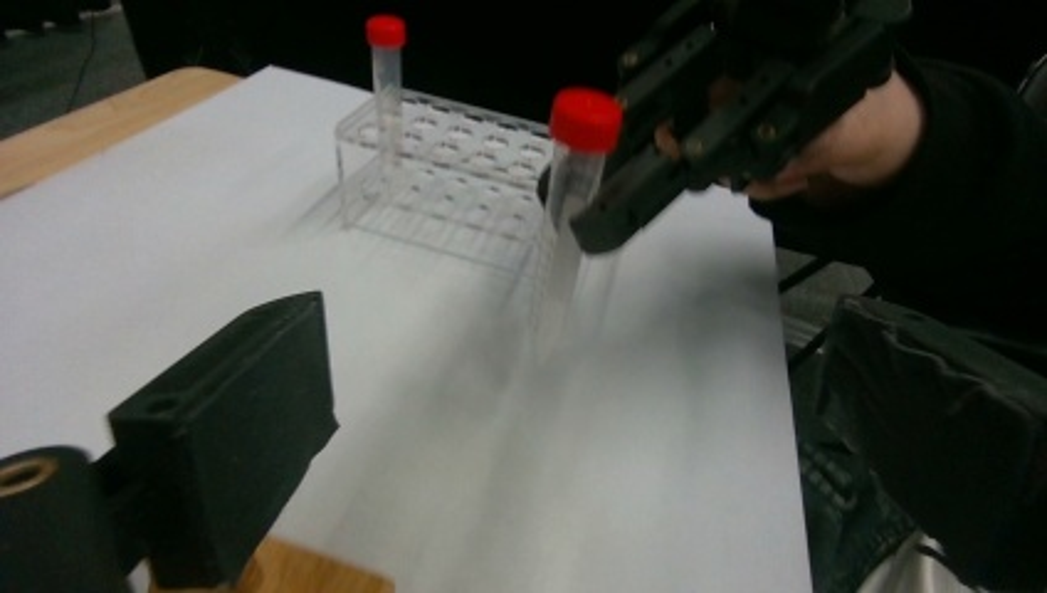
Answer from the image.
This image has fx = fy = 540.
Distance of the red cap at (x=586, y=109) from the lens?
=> approx. 158 millimetres
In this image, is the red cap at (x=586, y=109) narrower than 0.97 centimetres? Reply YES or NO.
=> NO
